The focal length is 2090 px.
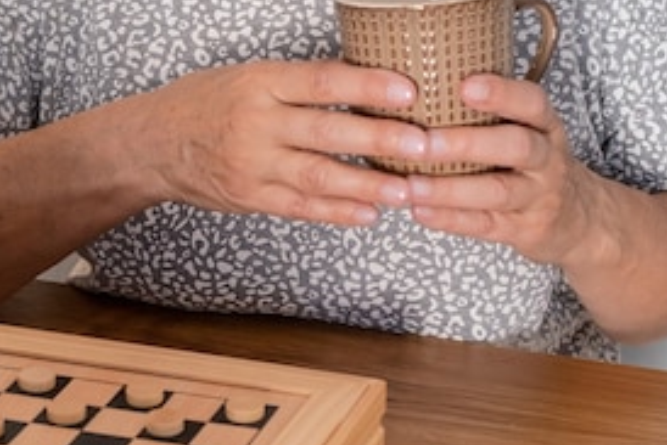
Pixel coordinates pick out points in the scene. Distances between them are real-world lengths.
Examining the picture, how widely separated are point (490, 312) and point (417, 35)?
0.51 m

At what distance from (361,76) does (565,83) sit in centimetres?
45

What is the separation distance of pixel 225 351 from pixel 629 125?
41 cm

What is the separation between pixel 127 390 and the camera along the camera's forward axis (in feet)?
4.71

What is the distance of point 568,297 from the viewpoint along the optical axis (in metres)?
1.94

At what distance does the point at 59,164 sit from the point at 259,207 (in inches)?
7.4

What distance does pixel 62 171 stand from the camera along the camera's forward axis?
1.66 metres

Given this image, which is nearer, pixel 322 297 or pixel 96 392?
pixel 96 392

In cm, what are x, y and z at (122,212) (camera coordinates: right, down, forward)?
(-17, -1, 167)

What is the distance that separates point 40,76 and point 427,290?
15.9 inches

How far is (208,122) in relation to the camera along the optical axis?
5.10ft

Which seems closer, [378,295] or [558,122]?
[558,122]

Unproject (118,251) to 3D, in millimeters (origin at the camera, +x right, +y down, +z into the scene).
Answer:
(-190, 26, 1833)

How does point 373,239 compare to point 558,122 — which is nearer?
point 558,122

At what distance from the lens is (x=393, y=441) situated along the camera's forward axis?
59.0 inches

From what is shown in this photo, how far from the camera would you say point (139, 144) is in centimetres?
162

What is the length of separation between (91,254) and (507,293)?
1.21 ft

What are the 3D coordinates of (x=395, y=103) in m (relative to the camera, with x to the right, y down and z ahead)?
(0.04, -0.08, 1.40)

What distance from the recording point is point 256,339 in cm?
168

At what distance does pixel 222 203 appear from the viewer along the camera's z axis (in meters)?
1.59

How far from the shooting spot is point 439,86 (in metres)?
1.40
